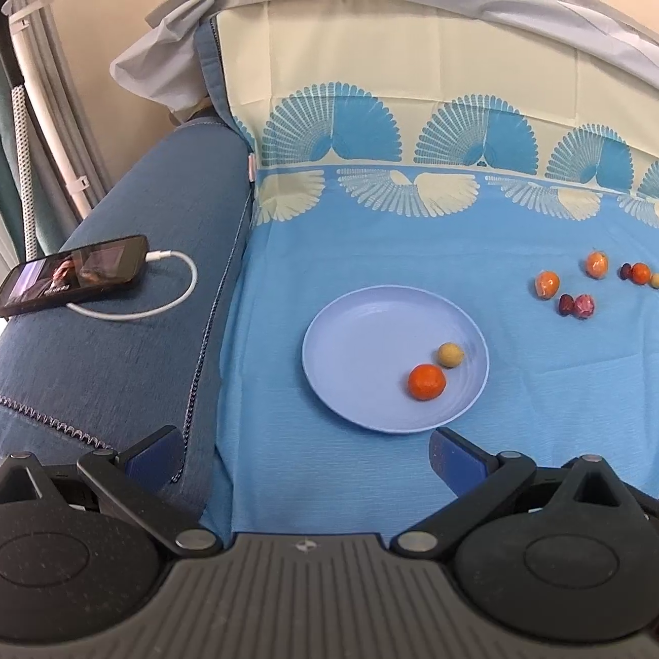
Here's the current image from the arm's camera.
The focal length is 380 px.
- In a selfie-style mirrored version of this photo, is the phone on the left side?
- no
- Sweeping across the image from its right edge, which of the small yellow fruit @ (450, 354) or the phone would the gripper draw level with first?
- the small yellow fruit
